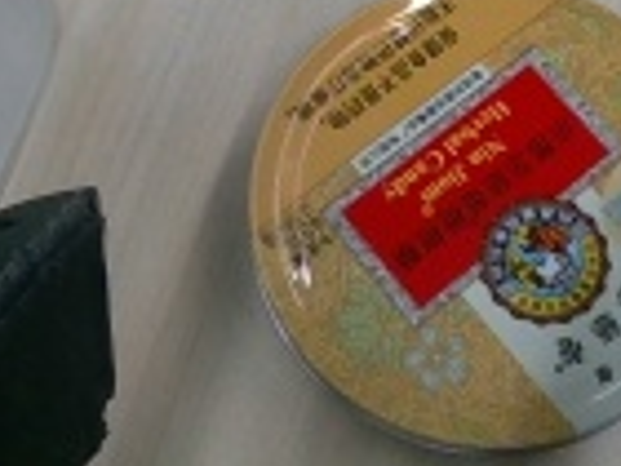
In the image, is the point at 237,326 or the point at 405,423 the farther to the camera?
the point at 237,326

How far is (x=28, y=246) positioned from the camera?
0.09 m

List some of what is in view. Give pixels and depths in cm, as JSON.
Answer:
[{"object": "red label", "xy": [490, 210], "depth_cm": 13.7}]

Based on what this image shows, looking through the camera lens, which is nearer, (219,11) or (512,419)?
(512,419)

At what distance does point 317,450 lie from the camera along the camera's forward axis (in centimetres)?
15.5

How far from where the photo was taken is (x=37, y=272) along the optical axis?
0.08 meters

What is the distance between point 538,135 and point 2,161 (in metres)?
0.09

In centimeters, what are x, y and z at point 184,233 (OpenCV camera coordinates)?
(-2.1, 0.0, 16.4)

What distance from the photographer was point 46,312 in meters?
0.08

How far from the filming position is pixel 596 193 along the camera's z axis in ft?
0.45

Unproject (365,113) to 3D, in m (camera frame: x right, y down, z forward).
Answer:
(0.008, -0.018, 0.141)

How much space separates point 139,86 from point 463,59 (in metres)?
0.06

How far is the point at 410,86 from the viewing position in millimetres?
142

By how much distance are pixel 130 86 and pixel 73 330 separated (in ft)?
0.29

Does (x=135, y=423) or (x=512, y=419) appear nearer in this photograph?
(x=512, y=419)

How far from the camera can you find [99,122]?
6.65 inches

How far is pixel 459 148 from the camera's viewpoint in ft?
0.46
